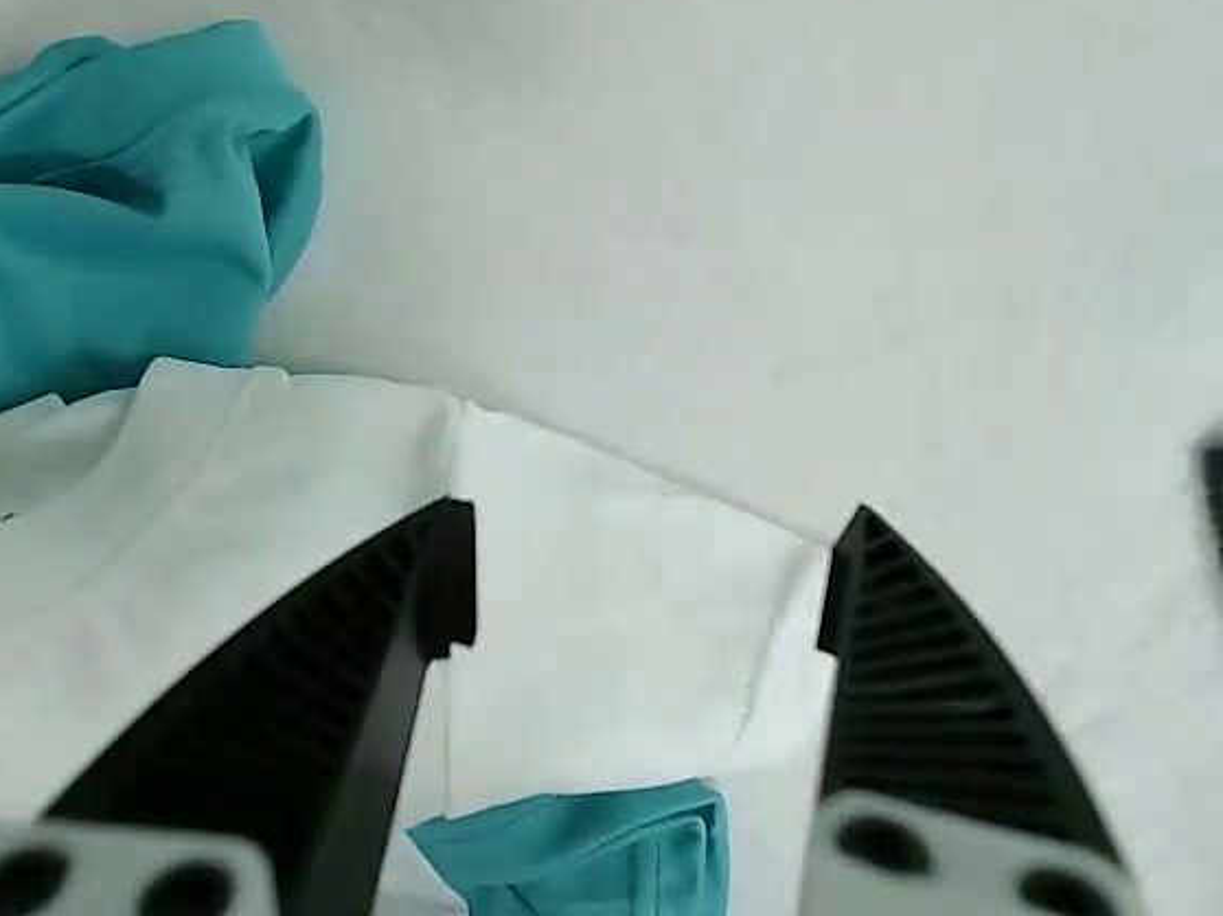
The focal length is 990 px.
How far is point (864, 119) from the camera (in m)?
0.233
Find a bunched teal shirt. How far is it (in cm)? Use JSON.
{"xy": [64, 270], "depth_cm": 21.4}
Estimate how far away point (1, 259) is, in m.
0.211
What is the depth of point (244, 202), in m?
0.213
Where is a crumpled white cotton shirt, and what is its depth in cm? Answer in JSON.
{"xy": [126, 522], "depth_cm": 19.9}
